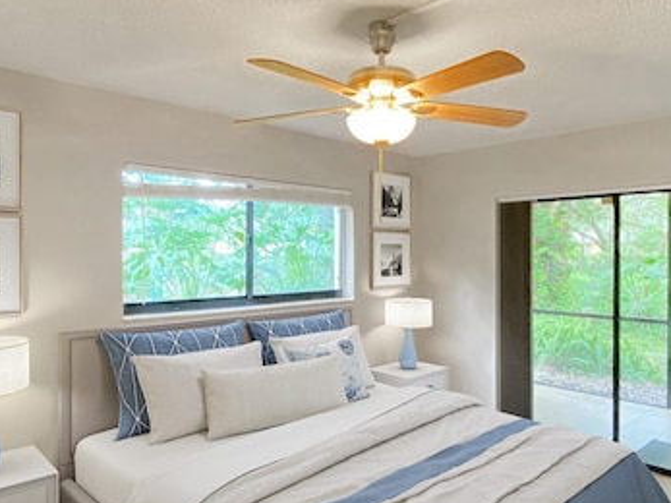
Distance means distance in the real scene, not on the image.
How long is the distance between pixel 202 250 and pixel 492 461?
7.31 feet

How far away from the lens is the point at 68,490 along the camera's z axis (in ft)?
9.10

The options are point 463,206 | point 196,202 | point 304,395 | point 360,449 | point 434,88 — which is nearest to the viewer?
point 434,88

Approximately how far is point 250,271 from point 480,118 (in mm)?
2085

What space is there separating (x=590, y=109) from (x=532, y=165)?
0.86m

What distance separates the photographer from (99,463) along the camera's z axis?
261cm

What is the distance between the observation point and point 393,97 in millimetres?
2030

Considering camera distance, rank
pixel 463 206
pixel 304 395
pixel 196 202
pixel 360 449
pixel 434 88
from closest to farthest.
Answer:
pixel 434 88, pixel 360 449, pixel 304 395, pixel 196 202, pixel 463 206

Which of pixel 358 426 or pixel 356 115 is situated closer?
pixel 356 115

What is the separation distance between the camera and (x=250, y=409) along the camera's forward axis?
274 centimetres

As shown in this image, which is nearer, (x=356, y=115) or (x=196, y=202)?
(x=356, y=115)

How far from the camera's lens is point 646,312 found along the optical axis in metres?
3.75

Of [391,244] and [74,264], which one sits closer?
[74,264]

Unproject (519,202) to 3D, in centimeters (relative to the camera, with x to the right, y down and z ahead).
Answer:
(153, -40, 441)

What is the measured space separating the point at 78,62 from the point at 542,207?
3.36m

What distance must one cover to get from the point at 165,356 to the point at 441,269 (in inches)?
104

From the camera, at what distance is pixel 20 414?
2.83 m

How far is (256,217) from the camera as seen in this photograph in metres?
3.84

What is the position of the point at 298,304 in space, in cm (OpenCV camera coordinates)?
(-25, 39, 397)

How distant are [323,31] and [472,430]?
1920mm

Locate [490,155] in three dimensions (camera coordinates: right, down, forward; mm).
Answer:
(1283, -780, 4408)

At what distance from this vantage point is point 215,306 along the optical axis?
360cm

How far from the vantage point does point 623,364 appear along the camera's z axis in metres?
3.87
